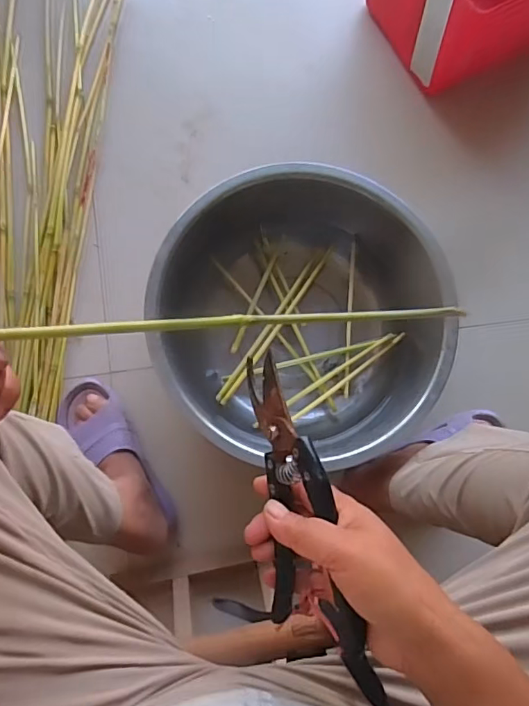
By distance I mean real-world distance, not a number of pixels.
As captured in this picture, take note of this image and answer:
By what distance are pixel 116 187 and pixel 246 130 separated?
8.96 inches

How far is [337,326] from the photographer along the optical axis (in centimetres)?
77.8

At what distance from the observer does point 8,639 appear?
0.326 m

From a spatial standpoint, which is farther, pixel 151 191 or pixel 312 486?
pixel 151 191

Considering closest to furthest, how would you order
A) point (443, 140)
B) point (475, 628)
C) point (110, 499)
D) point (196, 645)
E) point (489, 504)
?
point (475, 628) → point (196, 645) → point (489, 504) → point (110, 499) → point (443, 140)

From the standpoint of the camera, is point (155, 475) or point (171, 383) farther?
point (155, 475)

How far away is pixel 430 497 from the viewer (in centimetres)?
55.9

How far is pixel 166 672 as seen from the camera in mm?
376

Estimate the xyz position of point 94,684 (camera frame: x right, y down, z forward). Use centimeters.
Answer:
(-11.6, 22.5, 35.0)

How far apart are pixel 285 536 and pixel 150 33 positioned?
2.716 feet

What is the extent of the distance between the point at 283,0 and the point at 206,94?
0.770 ft

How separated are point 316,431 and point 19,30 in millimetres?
780

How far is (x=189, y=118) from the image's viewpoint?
2.658 feet

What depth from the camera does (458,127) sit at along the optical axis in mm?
905

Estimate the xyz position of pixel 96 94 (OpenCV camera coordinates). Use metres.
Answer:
(-0.261, -0.402, 0.803)

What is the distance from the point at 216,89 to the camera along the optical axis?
0.829 meters

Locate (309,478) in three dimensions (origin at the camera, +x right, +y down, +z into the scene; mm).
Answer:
(28, 78, 322)

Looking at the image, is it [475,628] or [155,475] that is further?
[155,475]

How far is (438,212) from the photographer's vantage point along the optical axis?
979 mm

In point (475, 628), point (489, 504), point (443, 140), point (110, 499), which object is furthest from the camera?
point (443, 140)

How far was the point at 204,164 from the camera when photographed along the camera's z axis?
808 millimetres

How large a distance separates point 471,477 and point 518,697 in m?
0.261

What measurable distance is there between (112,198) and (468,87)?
616 mm
